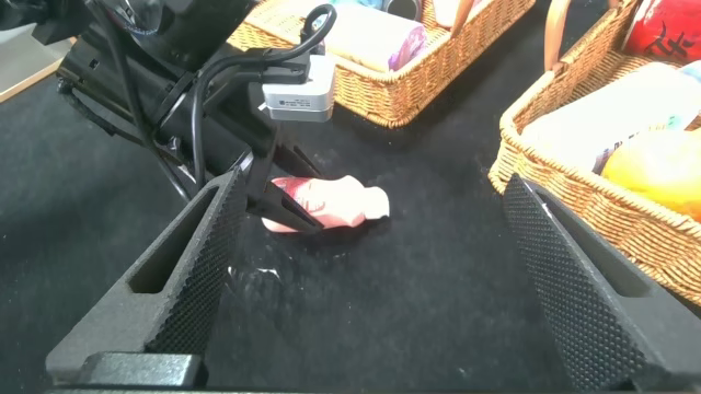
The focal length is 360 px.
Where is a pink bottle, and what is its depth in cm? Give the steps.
Pixel: (344, 203)
Edge pixels: (330, 181), (331, 227)
Size in pixels = sqrt((331 - 330)^2 + (227 - 181)^2) = 46 px
Actual size: about 4.1 cm
Distance = focal length * actual size / size in pixels = 360 * 4.1 / 46 = 32.1 cm
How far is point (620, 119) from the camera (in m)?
0.268
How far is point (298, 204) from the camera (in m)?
0.301
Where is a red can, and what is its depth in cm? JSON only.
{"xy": [663, 37], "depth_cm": 34.0}
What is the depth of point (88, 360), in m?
0.067
